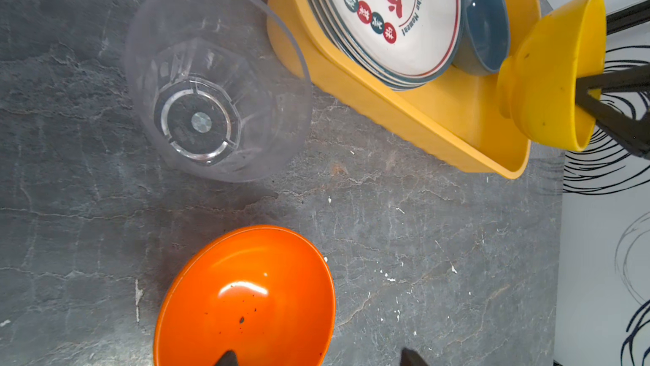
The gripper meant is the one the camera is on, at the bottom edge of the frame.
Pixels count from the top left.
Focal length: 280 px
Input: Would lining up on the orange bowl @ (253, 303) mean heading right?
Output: Nope
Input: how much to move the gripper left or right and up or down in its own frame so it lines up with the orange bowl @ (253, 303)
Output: Left by 2.0 inches; down by 3.0 inches
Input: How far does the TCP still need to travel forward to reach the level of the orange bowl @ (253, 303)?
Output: 4.0 inches
